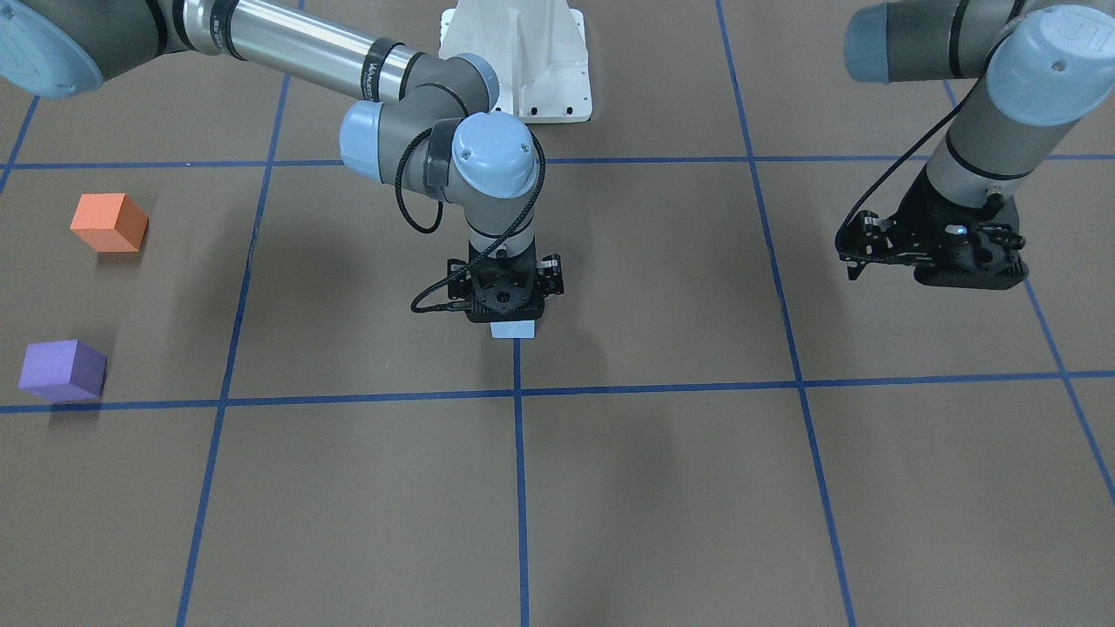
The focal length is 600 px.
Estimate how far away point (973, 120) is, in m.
0.48
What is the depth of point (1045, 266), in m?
0.96
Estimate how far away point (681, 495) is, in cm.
78.7
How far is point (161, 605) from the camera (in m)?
0.70
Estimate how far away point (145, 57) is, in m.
0.68
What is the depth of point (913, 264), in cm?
52.9
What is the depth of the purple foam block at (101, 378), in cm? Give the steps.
Endpoints: (96, 399), (106, 358)
Physical size ≈ 5.7 cm
Apparent size = √((106 − 96)² + (399 − 358)²) = 42 px
Depth = focal length × physical size ÷ apparent size = 600 × 5.7 ÷ 42 = 81.4 cm
